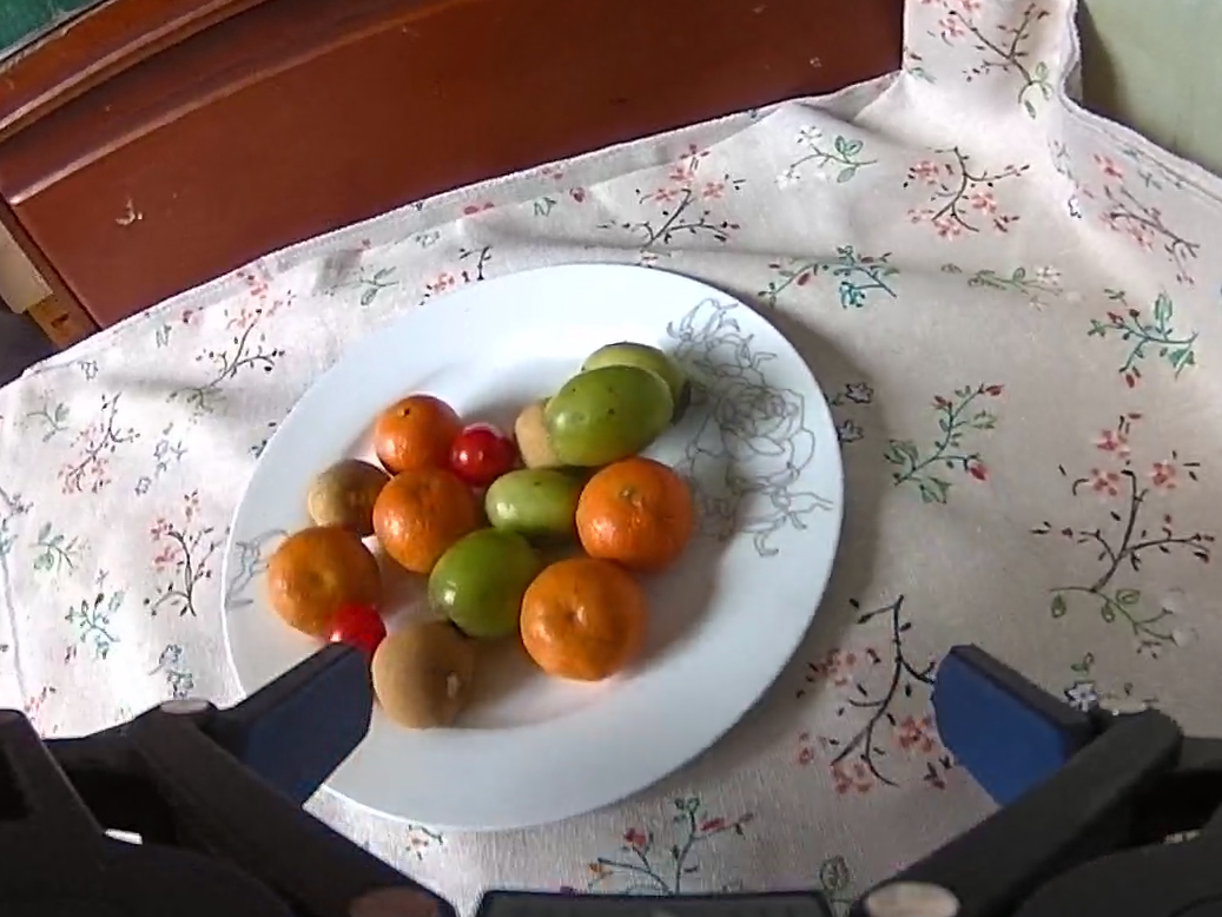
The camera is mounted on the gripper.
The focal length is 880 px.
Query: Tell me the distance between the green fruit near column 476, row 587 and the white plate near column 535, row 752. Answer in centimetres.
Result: About 4.7 centimetres
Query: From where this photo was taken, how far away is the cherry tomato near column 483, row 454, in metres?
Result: About 0.263 metres
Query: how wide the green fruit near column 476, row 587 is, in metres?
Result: About 0.026 metres
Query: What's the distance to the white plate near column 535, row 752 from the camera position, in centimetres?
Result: About 22.0 centimetres
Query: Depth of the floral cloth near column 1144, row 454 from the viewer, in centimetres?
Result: About 24.1 centimetres
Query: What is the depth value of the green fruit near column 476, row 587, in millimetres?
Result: About 233 millimetres
